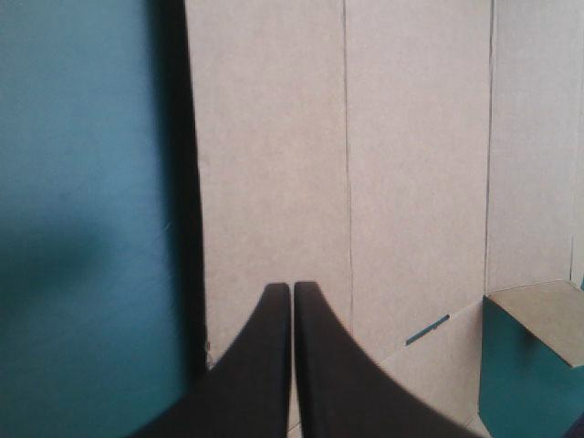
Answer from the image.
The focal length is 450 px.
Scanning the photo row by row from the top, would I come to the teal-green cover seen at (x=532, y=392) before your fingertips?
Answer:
No.
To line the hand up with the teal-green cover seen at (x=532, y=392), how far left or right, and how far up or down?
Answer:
Right by 23.5 cm, then down by 26.0 cm.
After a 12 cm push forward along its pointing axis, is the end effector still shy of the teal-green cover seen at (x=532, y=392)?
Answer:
Yes.
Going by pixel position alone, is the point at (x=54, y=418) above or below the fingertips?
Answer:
Below.
